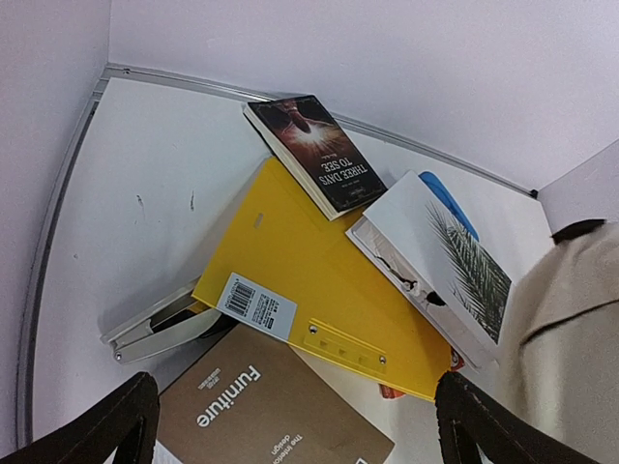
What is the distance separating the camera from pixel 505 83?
497 mm

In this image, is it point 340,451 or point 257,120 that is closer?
point 340,451

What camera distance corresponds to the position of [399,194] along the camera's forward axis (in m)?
0.425

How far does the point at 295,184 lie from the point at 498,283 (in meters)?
0.346

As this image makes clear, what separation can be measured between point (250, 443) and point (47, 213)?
0.318m

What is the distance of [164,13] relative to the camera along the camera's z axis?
36.7 cm

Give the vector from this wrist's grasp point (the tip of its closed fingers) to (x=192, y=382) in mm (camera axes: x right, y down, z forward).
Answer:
(-94, 83, 158)

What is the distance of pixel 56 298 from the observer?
0.261 meters

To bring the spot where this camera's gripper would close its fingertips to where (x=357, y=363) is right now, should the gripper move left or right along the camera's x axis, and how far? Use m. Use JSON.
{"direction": "right", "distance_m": 0.055}

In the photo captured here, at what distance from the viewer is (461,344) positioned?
0.363m

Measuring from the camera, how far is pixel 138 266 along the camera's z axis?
0.314 metres

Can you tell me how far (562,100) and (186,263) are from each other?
0.770 metres

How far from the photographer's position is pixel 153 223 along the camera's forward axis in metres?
0.340

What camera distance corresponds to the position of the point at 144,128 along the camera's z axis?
38.4cm

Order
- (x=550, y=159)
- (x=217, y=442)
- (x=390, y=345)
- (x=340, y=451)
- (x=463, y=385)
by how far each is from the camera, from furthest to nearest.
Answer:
(x=550, y=159)
(x=390, y=345)
(x=340, y=451)
(x=217, y=442)
(x=463, y=385)

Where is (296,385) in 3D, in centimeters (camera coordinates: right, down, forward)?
(-0.5, 15.2, 28.9)

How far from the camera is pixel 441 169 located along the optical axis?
624 millimetres

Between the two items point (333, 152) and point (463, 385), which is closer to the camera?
point (463, 385)

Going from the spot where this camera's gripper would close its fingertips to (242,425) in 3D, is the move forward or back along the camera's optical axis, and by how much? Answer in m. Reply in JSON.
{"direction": "forward", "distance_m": 0.158}

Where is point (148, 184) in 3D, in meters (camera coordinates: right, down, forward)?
(-0.179, -0.049, 0.356)

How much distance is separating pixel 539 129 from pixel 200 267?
0.758 metres

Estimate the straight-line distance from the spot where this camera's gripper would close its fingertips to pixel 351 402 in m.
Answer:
0.300

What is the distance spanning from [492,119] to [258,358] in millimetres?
635

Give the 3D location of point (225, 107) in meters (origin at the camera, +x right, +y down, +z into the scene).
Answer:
(-0.111, -0.173, 0.455)

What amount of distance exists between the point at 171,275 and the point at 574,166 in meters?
1.059

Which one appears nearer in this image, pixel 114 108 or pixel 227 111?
pixel 114 108

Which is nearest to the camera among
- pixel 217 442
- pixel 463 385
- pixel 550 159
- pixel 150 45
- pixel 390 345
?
pixel 463 385
